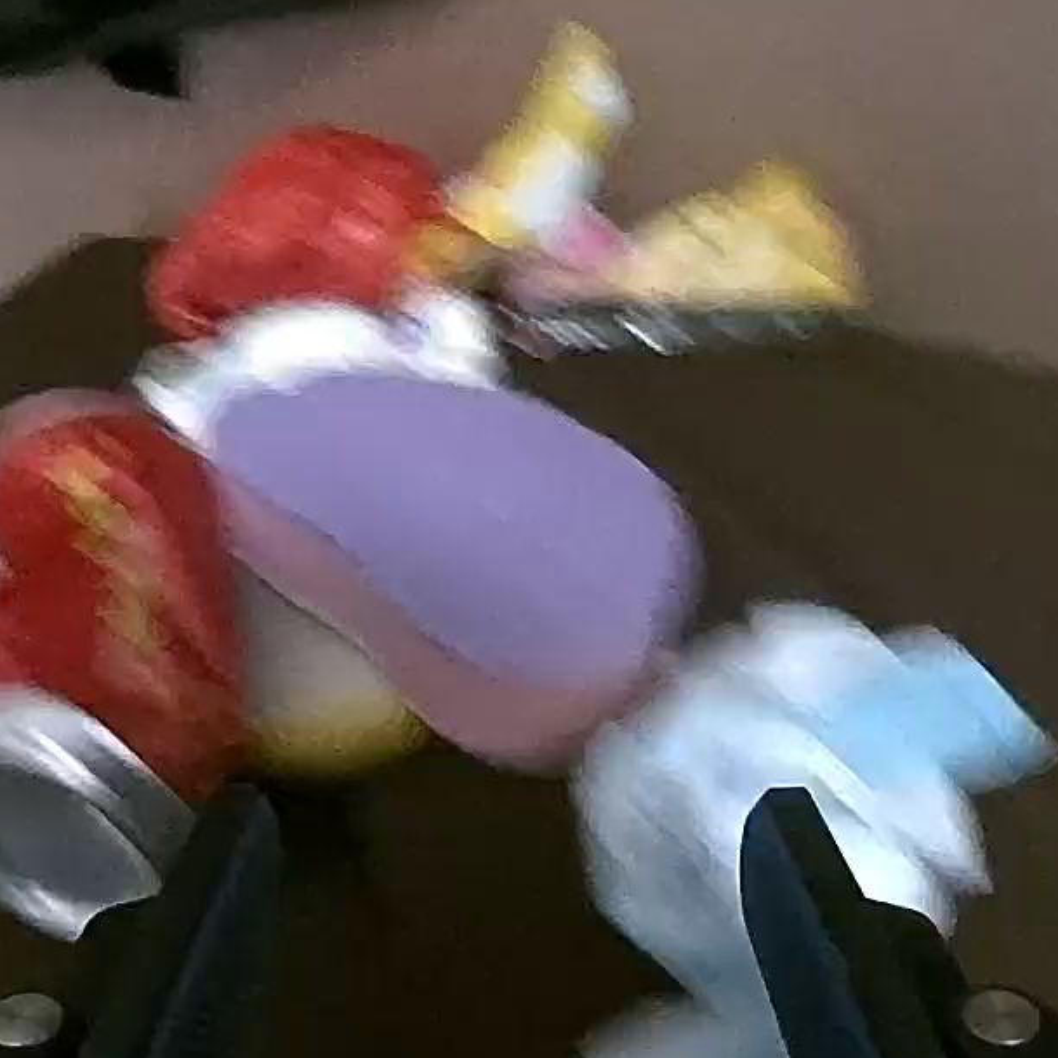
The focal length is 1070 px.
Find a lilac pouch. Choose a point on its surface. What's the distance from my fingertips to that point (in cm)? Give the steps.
Where the fingertips would meet: at (516, 821), depth ≈ 12.9 cm
Lilac pouch: at (508, 558), depth ≈ 21.1 cm
Ahead = object depth - fingertip depth = 21.1 - 12.9 = 8.2 cm
Right of the fingertips ≈ -0.1 cm
Down from the fingertips ≈ -3.0 cm
Total distance = √(ahead² + right² + down²) = √(8.2² + (-0.1)² + (-3.0)²) = 8.7 cm
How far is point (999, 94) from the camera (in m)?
0.242
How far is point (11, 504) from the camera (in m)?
0.210
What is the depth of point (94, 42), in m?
0.400
